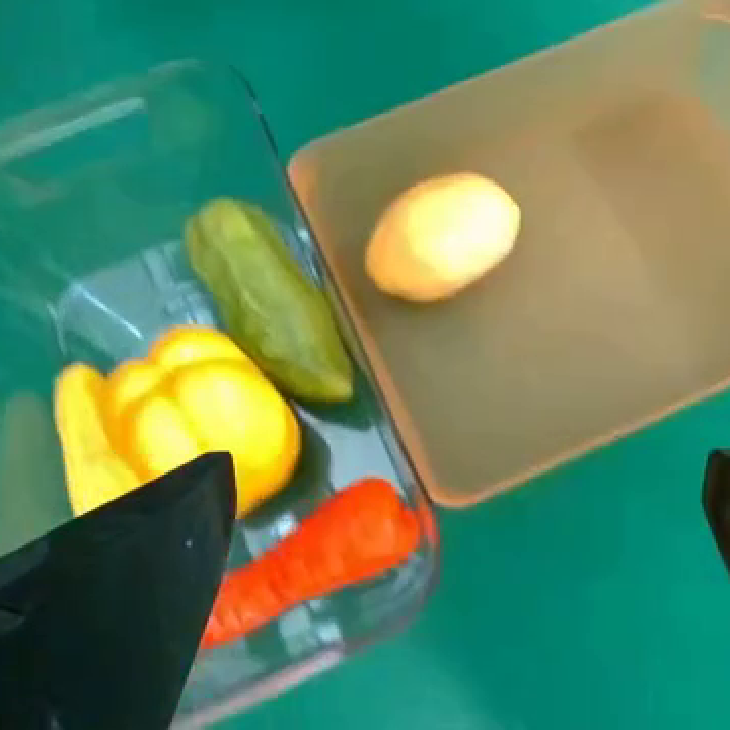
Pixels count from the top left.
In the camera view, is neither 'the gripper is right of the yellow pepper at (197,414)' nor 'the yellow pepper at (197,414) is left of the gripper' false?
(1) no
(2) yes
2
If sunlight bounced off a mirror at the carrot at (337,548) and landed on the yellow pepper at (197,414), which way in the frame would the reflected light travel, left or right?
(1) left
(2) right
1
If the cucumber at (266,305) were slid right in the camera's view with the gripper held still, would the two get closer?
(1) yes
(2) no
1
